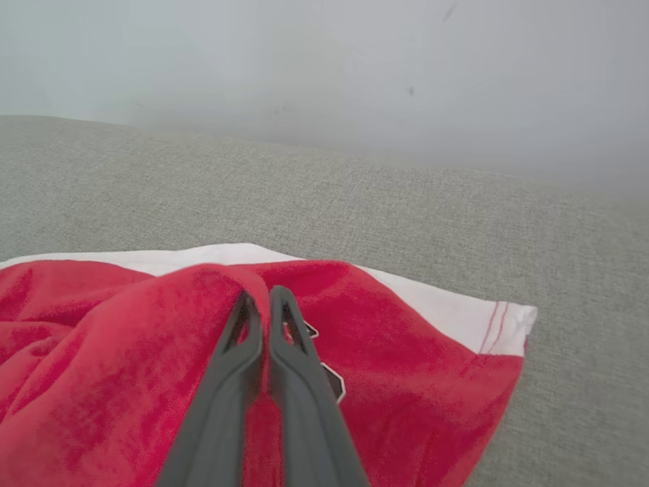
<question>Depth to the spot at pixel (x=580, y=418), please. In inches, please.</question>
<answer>That's 6.5in.</answer>
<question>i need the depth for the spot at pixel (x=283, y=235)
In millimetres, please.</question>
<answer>It's about 229mm away.</answer>
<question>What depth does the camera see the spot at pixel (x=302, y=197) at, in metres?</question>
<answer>The depth is 0.253m.</answer>
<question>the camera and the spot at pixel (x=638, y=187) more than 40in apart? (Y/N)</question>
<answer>N</answer>
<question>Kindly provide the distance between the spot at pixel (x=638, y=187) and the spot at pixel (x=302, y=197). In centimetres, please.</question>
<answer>Looks like 46.7cm.</answer>
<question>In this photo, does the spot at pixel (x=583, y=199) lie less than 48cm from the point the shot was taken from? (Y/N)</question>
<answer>Y</answer>
